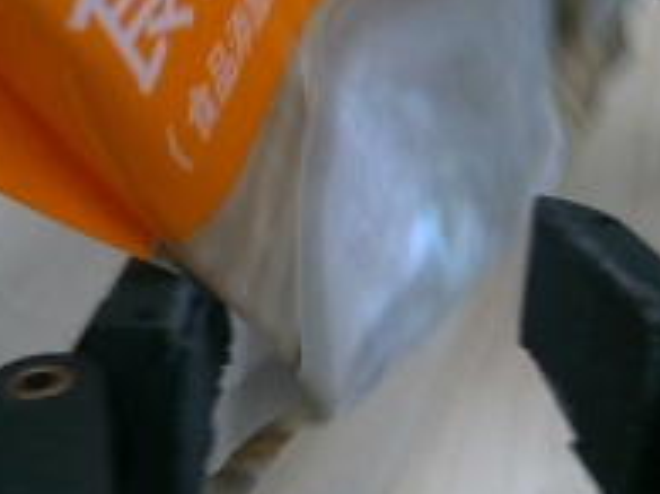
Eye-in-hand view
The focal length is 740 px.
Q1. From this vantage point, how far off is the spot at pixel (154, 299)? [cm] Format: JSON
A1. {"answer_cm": 7.9}

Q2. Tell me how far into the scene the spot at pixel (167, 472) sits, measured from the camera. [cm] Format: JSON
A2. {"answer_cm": 7.6}

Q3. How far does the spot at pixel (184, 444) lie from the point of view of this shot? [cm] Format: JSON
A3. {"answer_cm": 7.7}

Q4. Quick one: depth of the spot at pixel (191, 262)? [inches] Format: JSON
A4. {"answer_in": 3.3}

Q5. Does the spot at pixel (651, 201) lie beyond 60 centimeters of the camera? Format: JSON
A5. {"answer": false}

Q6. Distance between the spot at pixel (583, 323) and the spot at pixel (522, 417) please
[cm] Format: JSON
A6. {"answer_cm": 10.3}

